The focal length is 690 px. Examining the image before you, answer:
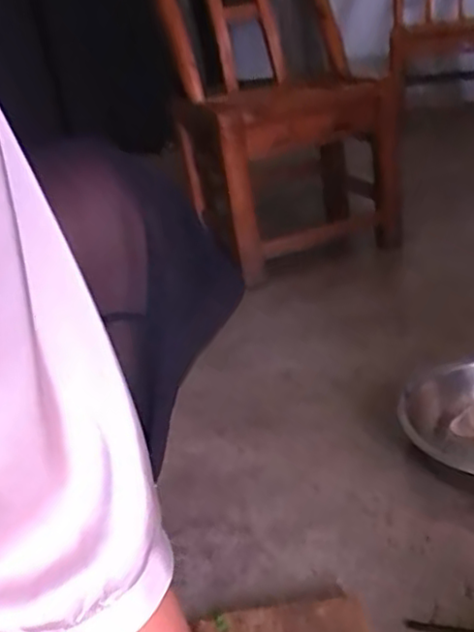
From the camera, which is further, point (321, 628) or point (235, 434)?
point (235, 434)

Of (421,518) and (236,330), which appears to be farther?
(236,330)

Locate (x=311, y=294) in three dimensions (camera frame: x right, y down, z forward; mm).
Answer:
(140, -37, 1297)

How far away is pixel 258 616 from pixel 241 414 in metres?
0.40

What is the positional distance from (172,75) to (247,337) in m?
0.57

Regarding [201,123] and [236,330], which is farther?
[201,123]

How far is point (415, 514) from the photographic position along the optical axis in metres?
0.71

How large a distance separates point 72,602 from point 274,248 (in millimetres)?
1274

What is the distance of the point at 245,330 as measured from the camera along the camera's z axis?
124.1 centimetres

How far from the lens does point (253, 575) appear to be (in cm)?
66.7

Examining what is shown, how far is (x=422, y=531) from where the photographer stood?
69.1 cm

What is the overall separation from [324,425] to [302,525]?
7.62 inches

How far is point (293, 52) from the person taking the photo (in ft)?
7.75

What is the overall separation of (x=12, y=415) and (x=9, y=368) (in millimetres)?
19

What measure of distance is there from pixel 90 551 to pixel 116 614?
0.127 feet

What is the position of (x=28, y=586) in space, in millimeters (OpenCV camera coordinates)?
(-93, 121, 302)

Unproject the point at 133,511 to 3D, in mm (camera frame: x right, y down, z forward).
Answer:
(-47, 88, 305)

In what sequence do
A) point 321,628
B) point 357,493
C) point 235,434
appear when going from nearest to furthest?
1. point 321,628
2. point 357,493
3. point 235,434

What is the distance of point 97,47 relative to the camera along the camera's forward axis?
1.61 m

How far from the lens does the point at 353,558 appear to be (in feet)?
2.19

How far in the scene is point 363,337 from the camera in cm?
105.8

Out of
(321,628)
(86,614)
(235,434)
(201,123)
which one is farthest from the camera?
(201,123)

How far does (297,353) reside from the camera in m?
1.06
